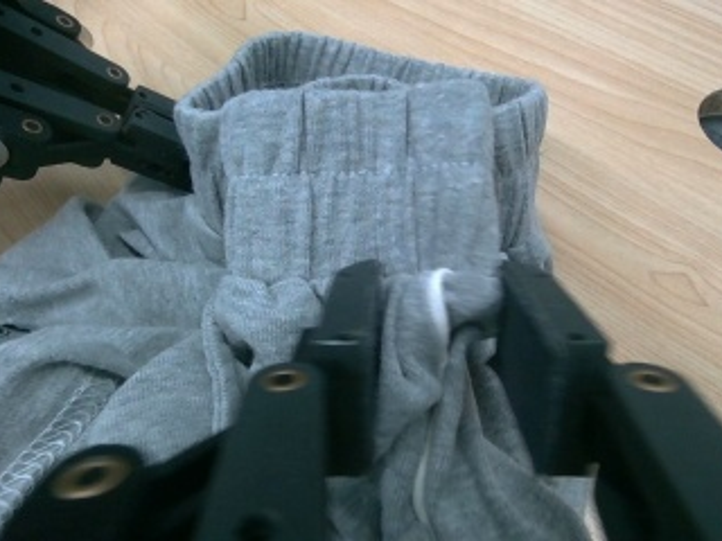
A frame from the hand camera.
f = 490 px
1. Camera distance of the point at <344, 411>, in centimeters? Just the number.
7.5
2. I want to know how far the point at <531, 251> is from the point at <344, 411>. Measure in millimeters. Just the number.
104
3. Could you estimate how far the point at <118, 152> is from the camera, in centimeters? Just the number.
17.1
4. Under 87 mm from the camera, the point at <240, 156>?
no
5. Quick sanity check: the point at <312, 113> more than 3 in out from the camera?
yes
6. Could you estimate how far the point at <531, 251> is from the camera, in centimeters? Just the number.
15.7
